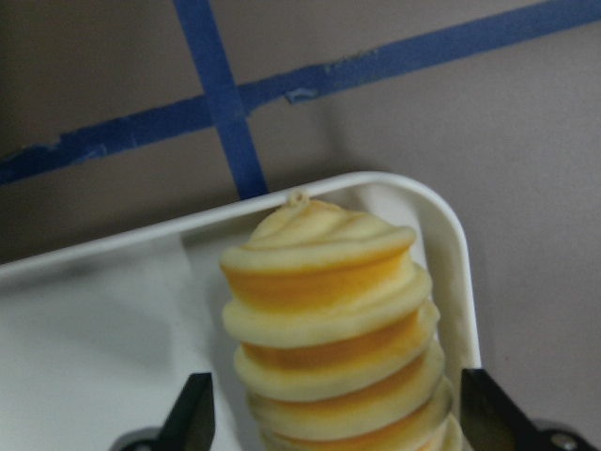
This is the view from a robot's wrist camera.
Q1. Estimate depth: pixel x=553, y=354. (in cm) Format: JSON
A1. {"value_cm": 17.7}

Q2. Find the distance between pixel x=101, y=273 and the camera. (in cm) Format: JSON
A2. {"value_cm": 14.8}

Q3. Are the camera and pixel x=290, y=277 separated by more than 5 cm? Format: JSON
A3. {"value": true}

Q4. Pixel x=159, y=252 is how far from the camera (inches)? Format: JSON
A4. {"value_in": 5.8}

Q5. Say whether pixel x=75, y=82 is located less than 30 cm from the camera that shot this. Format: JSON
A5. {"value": true}

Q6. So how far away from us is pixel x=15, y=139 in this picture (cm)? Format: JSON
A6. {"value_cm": 13.3}

